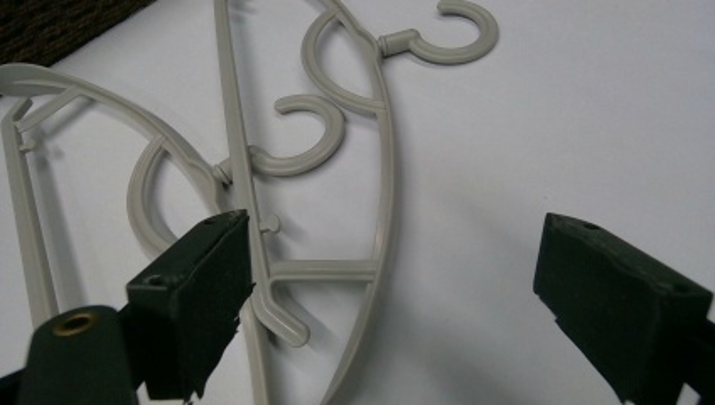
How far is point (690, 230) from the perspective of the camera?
0.16 m

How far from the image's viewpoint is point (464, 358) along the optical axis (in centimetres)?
14.8

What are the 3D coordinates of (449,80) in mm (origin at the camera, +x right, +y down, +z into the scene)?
(59, -77, 232)

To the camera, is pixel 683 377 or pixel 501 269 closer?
pixel 683 377

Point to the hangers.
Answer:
(83, 93)

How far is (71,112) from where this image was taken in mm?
278

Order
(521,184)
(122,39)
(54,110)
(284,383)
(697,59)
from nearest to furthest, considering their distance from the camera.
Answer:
(284,383) < (521,184) < (697,59) < (54,110) < (122,39)

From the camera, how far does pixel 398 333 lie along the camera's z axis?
0.516 feet

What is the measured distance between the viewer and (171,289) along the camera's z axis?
0.06m

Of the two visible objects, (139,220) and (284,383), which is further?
(139,220)

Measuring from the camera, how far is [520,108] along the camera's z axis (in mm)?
211

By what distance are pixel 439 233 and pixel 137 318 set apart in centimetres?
14.0

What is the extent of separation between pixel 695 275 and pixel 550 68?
0.14 metres

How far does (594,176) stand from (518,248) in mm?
57

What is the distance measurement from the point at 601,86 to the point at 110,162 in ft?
1.01

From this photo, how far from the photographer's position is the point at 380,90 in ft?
0.76

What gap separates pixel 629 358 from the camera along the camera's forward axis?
6.9 cm

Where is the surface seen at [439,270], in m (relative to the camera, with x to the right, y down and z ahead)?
(0.038, 0.032, 0.169)
